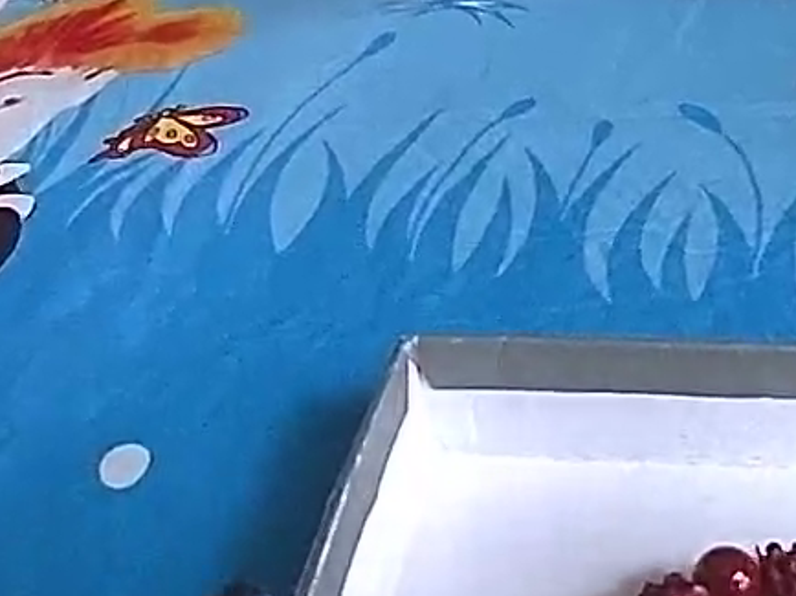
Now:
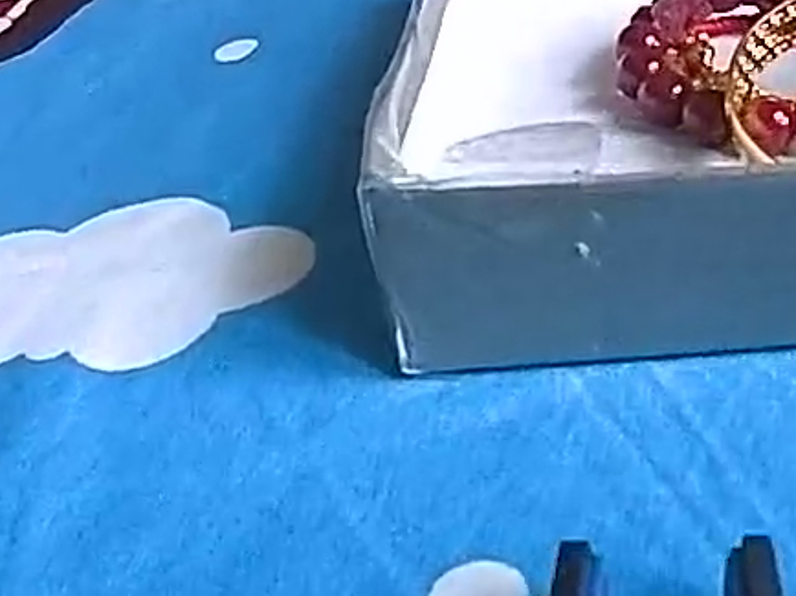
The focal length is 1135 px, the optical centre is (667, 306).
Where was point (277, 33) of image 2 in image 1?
[172, 447]
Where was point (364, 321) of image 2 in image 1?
out of view
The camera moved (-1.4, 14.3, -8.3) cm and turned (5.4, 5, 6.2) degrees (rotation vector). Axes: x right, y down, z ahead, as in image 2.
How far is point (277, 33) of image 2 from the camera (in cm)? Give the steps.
Match in image 1: (172, 447)
Lens distortion: too large to triangulate
Depth ≈ 30.6 cm
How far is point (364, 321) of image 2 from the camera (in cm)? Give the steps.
Match in image 1: out of view, so can't triangulate
Depth ≈ 18.5 cm
